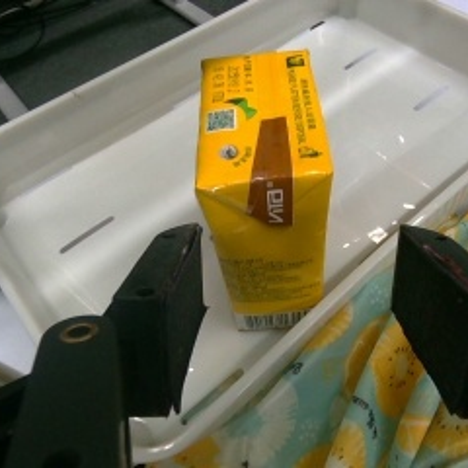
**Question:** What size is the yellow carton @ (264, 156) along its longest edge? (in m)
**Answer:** 0.118 meters

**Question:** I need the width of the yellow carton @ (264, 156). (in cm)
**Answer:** 3.9 centimeters

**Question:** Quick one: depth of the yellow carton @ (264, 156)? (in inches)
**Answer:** 4.9 inches

